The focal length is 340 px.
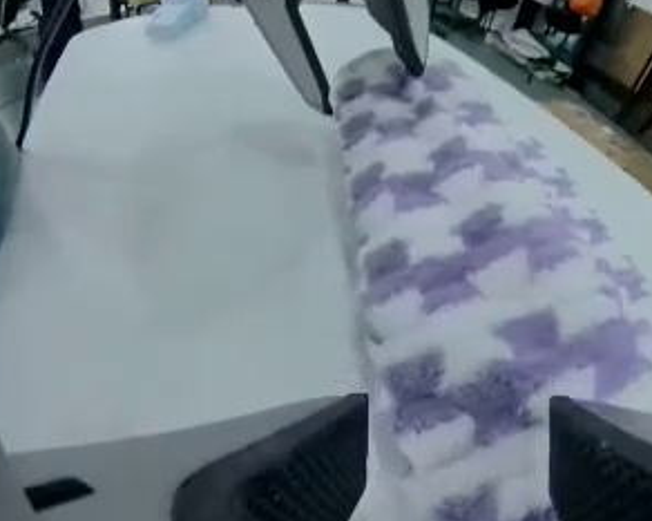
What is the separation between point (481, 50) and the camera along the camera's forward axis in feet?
9.535

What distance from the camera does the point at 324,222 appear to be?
220mm

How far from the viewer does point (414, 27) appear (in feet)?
0.617

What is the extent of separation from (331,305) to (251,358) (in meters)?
0.049

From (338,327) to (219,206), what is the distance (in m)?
0.114

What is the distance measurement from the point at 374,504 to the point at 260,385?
0.072 metres

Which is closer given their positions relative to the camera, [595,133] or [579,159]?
[579,159]

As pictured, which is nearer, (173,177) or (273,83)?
(173,177)

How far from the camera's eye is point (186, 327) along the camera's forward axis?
180 mm

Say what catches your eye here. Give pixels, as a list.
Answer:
- roll (467, 226)

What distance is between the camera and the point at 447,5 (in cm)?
327.0

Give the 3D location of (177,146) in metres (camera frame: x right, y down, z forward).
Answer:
(-0.122, -0.087, 0.270)

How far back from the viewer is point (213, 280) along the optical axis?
19.6 centimetres

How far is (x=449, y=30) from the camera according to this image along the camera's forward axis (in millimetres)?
3248

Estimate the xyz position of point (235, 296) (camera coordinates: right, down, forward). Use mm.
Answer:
(-49, 19, 191)

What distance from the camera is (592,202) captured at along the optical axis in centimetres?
24.5

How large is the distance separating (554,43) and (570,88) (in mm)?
604

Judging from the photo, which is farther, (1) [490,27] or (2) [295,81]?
(1) [490,27]
